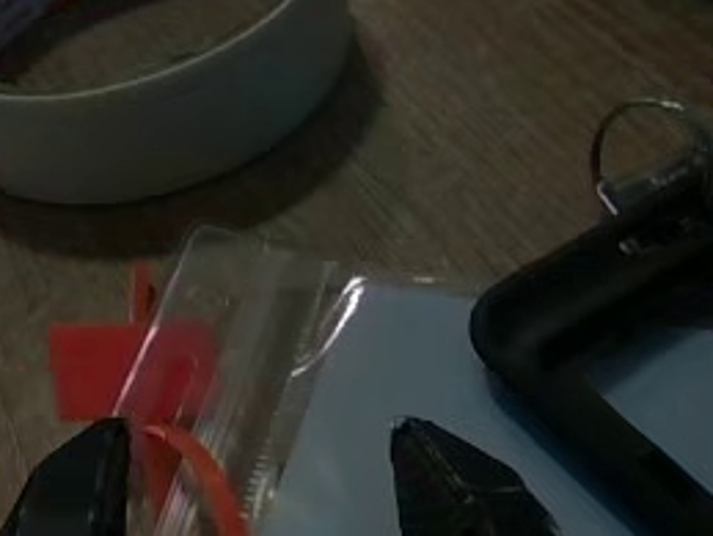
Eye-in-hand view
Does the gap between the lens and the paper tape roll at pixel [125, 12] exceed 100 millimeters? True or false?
true

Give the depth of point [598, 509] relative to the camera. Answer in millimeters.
Roughly 144 millimeters from the viewpoint.

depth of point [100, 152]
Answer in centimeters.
It's about 18.8 centimeters away.

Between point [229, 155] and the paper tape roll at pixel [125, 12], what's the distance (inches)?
It's about 2.5 inches.

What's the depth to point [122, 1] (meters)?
Somewhere near 0.245 meters.

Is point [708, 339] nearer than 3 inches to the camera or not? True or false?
false

